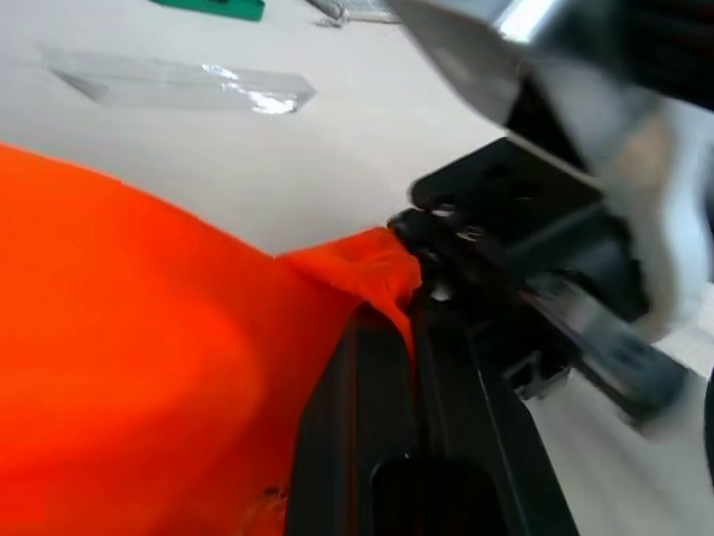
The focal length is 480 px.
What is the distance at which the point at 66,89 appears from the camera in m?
0.211

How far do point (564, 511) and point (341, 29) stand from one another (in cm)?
51.7

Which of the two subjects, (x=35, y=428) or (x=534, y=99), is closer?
(x=534, y=99)

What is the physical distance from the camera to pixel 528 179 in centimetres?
11.5

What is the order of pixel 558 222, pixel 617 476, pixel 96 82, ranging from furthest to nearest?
pixel 96 82 > pixel 617 476 > pixel 558 222

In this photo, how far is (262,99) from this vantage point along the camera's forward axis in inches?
11.34

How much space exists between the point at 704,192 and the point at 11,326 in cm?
15.4

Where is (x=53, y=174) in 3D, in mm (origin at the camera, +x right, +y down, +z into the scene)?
(-87, -27, 135)

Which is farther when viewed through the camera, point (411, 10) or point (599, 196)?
point (599, 196)

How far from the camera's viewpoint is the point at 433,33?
2.46 inches

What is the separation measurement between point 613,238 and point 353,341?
0.064 meters

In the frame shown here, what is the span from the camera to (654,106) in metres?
0.069

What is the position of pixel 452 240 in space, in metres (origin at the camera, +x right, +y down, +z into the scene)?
(0.023, -0.006, 0.114)

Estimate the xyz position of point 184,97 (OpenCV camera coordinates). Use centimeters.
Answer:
(-9.0, -8.9, 24.9)

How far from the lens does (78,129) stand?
194mm

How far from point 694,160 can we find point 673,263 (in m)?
0.025

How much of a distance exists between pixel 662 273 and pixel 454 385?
0.060m

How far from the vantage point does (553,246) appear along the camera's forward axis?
0.329ft

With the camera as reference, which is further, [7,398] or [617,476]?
[617,476]

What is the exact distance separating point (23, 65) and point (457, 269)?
21.8cm

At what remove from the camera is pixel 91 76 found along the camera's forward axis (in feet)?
0.745

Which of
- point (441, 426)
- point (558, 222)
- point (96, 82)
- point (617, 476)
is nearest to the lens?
point (441, 426)

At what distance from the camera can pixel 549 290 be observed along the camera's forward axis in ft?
0.319
